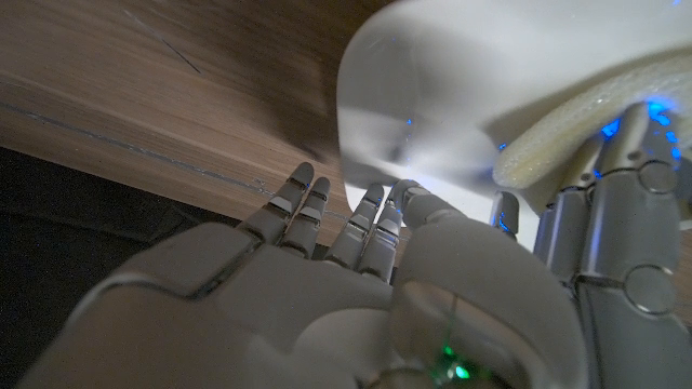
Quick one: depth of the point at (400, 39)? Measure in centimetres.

8

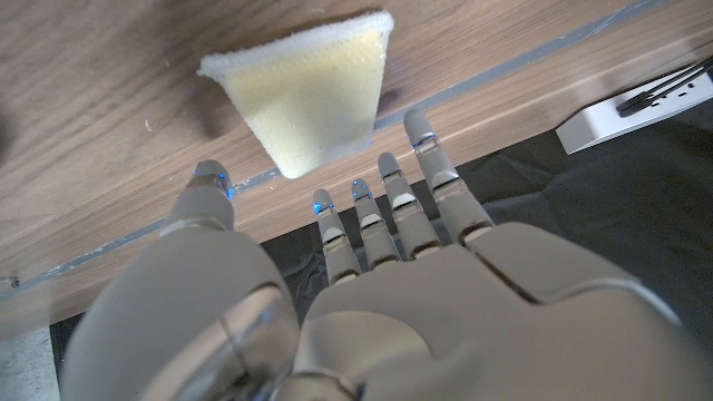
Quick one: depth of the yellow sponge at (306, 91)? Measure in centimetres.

12

